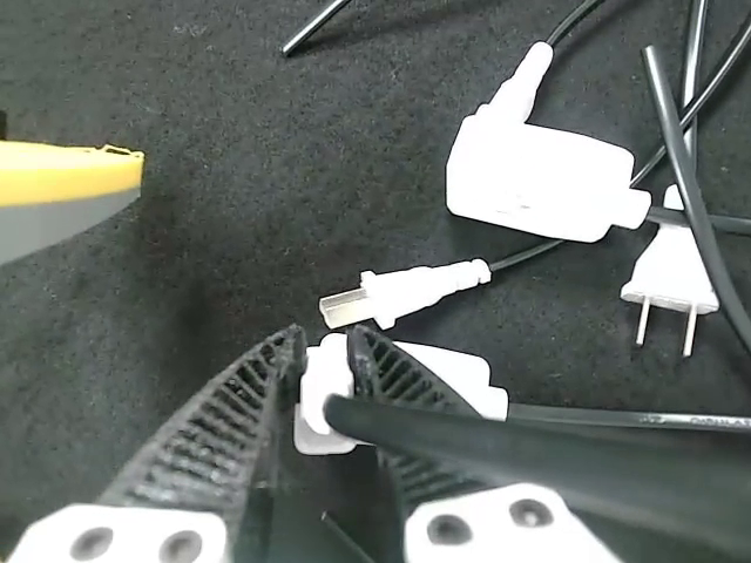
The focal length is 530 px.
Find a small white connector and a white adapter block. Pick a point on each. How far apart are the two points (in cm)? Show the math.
Small white connector: pixel (405, 293), depth: about 15.8 cm
White adapter block: pixel (540, 182), depth: about 14.7 cm
Difference in the image plane: about 4.8 cm
Depth difference = 15.8 - 14.7 = 1.1 cm
Total distance = sqrt(difference in the image plane^2 + depth difference^2) = sqrt(4.8^2 + 1.1^2) = 4.9 cm
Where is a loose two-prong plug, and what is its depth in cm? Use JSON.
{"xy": [671, 282], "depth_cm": 15.2}
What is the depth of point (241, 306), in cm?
18.2
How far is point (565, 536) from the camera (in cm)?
7.2
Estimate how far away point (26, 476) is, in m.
0.181
